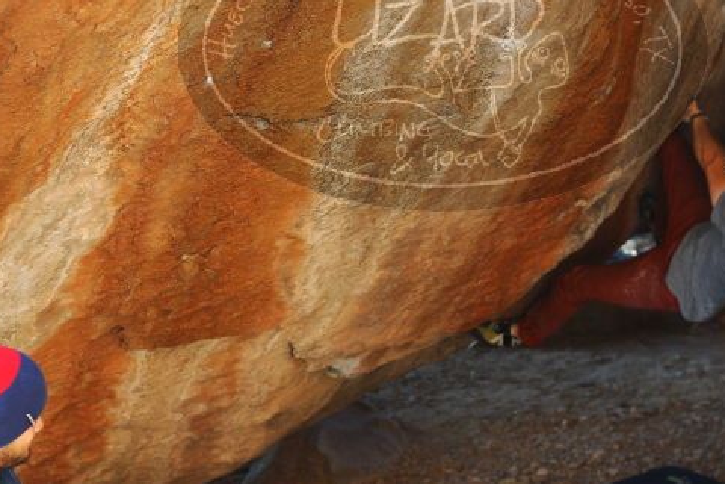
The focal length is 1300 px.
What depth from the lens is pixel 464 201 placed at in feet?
11.1

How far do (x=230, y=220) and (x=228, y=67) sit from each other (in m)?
0.45

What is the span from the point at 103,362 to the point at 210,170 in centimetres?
62

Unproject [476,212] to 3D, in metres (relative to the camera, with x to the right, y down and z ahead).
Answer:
(0.30, -0.08, 3.45)

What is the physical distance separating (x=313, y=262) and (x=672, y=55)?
115 cm

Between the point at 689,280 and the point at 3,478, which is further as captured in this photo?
the point at 689,280

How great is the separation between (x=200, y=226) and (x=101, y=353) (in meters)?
0.43

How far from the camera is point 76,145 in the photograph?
2.72 meters

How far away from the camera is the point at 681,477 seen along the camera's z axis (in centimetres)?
435

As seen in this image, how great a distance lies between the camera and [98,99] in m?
2.66

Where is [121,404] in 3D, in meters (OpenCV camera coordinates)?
(-0.61, 0.41, 3.38)

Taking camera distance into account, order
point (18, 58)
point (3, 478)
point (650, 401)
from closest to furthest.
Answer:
point (3, 478) → point (18, 58) → point (650, 401)

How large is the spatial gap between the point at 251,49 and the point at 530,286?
1588 millimetres

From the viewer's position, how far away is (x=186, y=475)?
12.3 feet

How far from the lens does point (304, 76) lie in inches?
111

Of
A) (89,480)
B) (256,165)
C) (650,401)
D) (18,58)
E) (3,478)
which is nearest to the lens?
(3,478)

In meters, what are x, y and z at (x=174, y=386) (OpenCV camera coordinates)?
(-0.49, 0.37, 3.43)

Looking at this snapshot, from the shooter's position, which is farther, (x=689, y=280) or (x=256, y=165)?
(x=689, y=280)

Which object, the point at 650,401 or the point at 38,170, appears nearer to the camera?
the point at 38,170

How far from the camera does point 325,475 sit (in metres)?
4.42

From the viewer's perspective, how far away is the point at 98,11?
248 cm

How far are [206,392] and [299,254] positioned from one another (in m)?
0.53

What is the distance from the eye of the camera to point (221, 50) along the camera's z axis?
8.77ft
